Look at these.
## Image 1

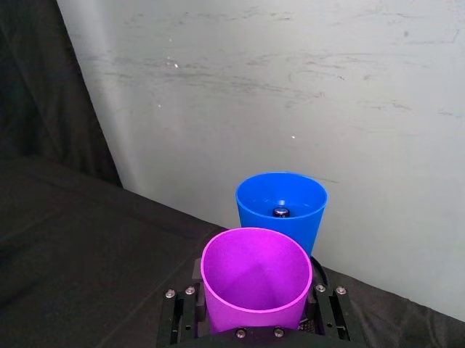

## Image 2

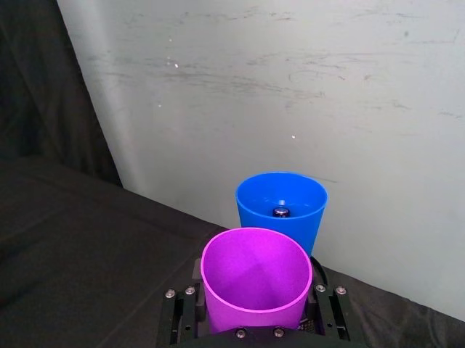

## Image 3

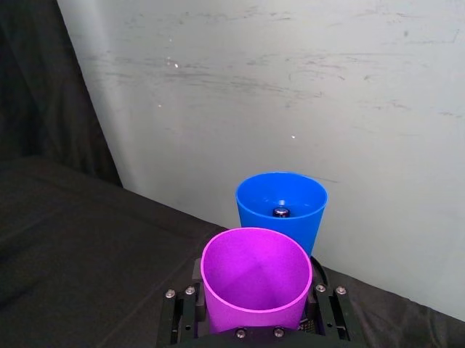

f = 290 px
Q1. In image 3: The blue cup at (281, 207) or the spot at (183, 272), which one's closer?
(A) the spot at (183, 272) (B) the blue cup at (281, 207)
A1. B

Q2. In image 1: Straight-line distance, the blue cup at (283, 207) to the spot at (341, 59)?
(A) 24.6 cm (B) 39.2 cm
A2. B

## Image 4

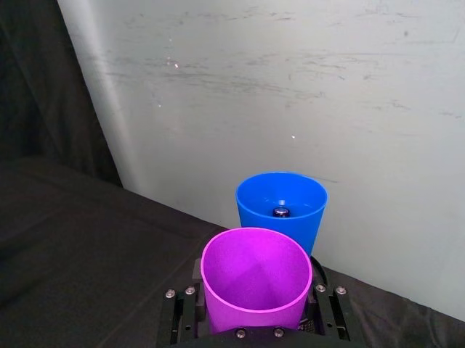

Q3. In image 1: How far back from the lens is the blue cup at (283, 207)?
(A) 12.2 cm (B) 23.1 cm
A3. B

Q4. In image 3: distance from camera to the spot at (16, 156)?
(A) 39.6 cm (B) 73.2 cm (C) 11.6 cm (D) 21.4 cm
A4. B

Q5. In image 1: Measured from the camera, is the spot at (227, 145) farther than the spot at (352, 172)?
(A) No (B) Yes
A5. B

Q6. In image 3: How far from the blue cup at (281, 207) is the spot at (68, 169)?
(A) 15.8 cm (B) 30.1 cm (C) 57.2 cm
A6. C

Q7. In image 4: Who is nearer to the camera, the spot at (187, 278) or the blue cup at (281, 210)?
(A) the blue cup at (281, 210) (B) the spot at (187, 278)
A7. A

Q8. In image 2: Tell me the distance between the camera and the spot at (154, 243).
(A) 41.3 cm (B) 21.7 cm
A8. A

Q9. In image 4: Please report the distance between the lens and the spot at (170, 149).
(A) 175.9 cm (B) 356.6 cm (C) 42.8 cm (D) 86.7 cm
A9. D

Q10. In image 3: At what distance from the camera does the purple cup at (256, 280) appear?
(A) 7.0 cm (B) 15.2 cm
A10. B

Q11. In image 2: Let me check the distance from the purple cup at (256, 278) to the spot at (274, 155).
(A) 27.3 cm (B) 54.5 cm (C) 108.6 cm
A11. B

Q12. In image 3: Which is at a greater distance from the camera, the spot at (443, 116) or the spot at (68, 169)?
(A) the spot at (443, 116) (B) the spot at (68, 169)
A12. B

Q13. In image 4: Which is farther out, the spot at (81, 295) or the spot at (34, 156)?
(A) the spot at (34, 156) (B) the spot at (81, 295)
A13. A

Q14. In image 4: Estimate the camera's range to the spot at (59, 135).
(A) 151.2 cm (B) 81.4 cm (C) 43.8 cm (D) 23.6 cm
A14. B

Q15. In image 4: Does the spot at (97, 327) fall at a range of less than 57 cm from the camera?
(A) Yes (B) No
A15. A

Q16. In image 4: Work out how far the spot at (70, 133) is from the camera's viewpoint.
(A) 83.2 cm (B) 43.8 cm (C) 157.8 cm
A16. A

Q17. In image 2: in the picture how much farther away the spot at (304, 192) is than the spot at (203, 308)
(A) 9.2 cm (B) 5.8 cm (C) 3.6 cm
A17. A

